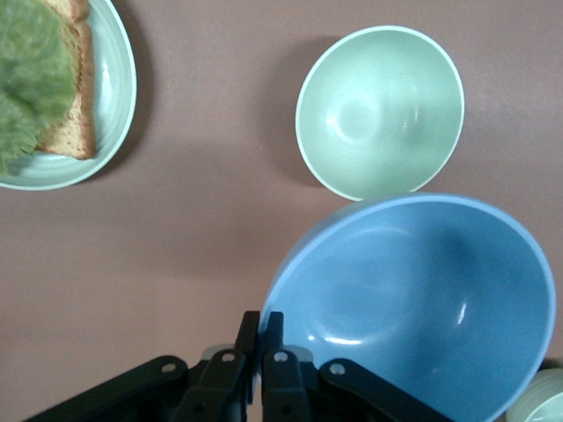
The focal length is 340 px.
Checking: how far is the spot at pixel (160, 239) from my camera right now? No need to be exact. About 35 centimeters.
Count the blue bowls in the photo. There is one blue bowl.
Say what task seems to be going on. The gripper seems to be picking up or moving the blue bowl by its rim.
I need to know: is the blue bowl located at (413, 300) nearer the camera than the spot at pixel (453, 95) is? Yes
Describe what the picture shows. A black gripper is at the rim of a blue bowl on a brownish-pink surface, with a pale green bowl, part of another pale green item, and a plate holding bread and a green leaf nearby.
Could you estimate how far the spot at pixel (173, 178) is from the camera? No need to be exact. The spot at pixel (173, 178) sits about 33 centimeters away.
